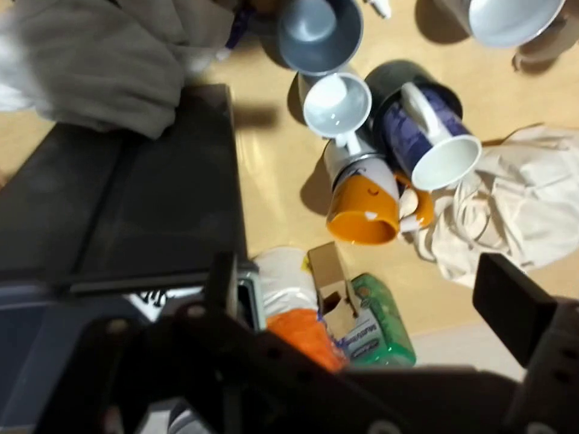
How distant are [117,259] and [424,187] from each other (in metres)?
0.34

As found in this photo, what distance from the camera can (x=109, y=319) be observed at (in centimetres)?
10.6

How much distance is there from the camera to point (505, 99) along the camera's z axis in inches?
23.95

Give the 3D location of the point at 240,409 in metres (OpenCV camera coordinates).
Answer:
(-0.011, 0.043, 0.098)

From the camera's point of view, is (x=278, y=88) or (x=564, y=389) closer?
(x=564, y=389)

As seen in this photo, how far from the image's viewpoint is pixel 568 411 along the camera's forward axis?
7.6 cm

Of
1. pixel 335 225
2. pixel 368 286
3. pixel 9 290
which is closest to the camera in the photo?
pixel 9 290

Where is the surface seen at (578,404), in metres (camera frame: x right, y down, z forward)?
(0.050, 0.033, 0.079)

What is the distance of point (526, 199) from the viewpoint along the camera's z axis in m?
0.58

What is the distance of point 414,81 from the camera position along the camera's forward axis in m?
0.50

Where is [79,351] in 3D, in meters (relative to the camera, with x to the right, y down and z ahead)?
(-0.046, 0.030, 0.096)

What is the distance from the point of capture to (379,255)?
77.4 cm

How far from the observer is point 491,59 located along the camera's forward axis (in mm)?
572

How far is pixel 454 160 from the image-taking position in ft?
1.62

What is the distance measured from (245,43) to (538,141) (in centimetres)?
41.2

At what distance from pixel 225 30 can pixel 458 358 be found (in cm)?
76.0

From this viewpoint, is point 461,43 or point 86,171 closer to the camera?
point 86,171

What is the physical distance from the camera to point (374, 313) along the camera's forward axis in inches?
28.34

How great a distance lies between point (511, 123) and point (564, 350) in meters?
0.61

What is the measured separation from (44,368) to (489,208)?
1.861 feet

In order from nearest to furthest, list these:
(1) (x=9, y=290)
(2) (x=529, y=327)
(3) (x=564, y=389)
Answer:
(3) (x=564, y=389) → (2) (x=529, y=327) → (1) (x=9, y=290)

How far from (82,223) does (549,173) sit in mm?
525

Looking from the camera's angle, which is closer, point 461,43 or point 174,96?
point 174,96
